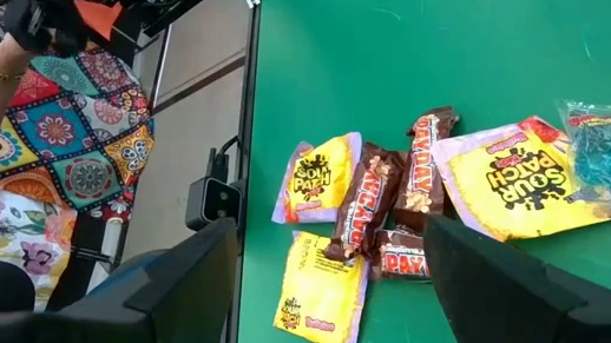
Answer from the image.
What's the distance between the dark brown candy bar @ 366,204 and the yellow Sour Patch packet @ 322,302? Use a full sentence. As the crow flies, the dark brown candy bar @ 366,204 to the yellow Sour Patch packet @ 322,302 is 8.0 centimetres.
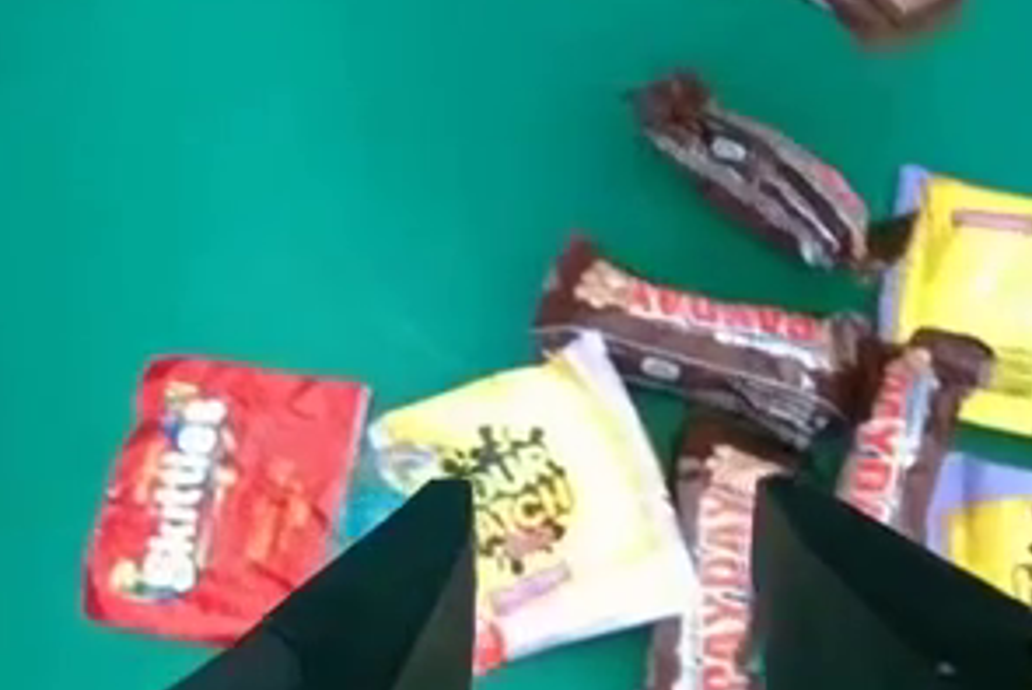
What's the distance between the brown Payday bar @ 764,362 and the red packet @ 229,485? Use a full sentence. As the crow flies, the brown Payday bar @ 764,362 to the red packet @ 229,485 is 16.1 centimetres.
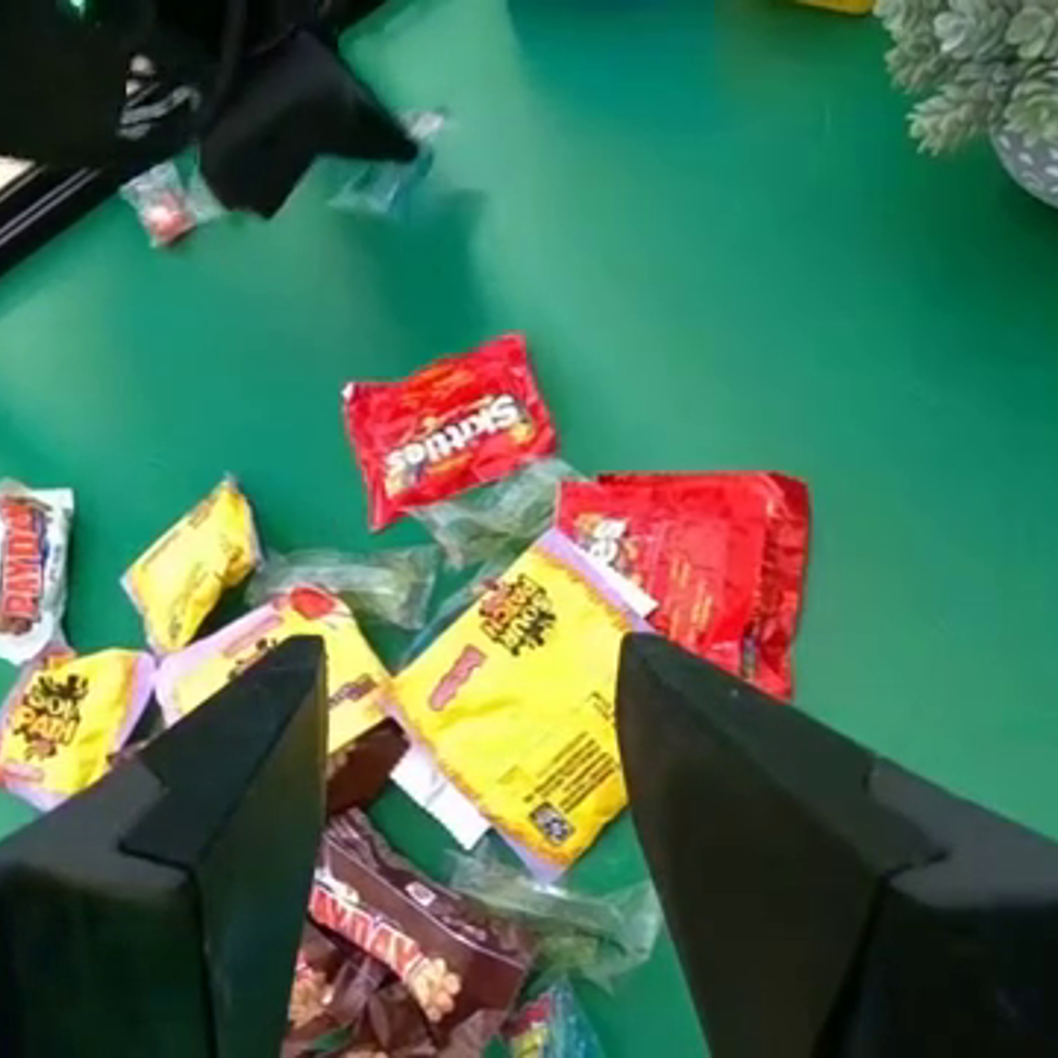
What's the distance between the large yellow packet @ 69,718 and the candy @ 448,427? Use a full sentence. As the crow flies, the large yellow packet @ 69,718 to the candy @ 448,427 is 19.4 centimetres.
